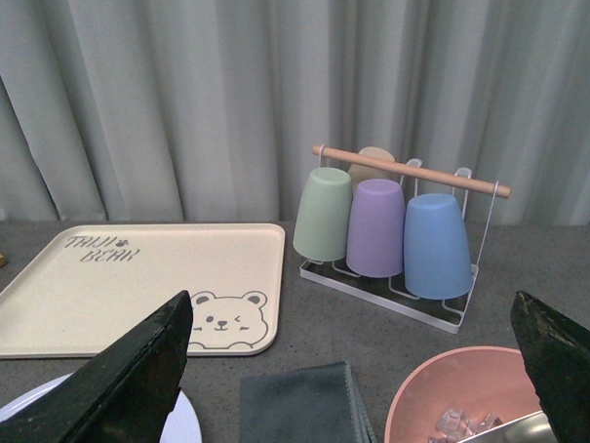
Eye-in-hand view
how much sideways and how much vertical for the gripper to target the pink bowl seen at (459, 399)
Answer: right 122 mm / down 245 mm
What move in the plane perpendicular to the gripper's axis makes the tool tip face the grey cloth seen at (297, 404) head-on?
Answer: left 23 mm / down 283 mm
200 mm forward along the gripper axis — would that still leave it short of the pink bowl? Yes or no?
Answer: no
the plate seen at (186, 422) less than 770 mm from the end effector fingertips
Yes or no?
Answer: yes
Robot, how far forward along the tool axis is the grey cloth from your fingertips?
Answer: 159 mm
